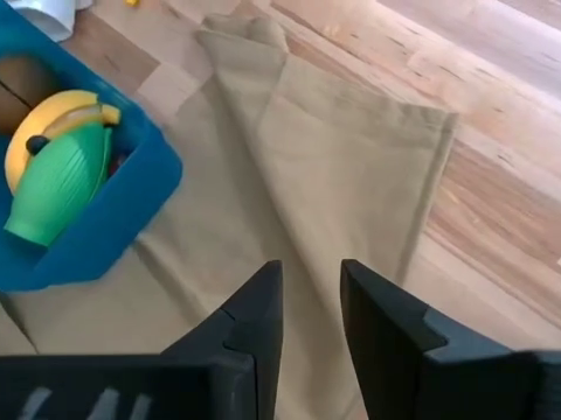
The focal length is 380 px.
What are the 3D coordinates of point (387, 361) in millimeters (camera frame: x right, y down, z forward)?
(20, 28, 71)

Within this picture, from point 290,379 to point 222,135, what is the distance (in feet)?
0.56

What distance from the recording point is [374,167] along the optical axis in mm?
250

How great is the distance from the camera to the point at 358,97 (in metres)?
0.26

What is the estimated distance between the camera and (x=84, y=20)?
32.7 cm

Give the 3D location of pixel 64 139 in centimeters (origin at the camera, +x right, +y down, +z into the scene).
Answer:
(-14.1, -4.6, 24.6)

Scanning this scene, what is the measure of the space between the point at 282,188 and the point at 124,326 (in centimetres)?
14.1

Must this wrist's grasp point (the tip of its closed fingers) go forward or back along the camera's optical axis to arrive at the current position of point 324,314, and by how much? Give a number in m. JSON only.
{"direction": "forward", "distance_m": 0.126}

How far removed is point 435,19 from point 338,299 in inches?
8.29

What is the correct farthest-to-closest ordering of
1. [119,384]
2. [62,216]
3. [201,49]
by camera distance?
[201,49] → [62,216] → [119,384]

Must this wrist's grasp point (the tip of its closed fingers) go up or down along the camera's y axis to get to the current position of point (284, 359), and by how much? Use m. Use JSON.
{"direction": "down", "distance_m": 0.074}

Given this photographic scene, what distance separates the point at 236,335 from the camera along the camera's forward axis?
0.209ft

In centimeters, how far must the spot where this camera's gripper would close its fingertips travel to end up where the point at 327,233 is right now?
13.2

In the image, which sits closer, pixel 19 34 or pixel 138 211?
pixel 138 211

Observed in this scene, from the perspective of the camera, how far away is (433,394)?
5.5 centimetres

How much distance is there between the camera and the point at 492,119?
0.25 m

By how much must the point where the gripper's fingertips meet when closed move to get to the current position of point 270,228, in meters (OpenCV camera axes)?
(-0.017, -0.007, 0.145)

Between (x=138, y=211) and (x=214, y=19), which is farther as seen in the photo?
(x=214, y=19)

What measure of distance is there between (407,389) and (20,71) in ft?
1.06

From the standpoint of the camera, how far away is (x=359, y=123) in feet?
0.85

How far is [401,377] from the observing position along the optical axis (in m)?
0.07

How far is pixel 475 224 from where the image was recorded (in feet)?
0.77

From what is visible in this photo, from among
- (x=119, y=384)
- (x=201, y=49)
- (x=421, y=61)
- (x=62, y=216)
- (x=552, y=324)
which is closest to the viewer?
(x=119, y=384)

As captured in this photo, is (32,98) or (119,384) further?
(32,98)

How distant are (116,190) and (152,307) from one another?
0.284ft

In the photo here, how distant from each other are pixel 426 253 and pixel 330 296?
0.07 meters

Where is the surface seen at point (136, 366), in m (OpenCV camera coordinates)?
(-0.013, 0.015, 0.035)
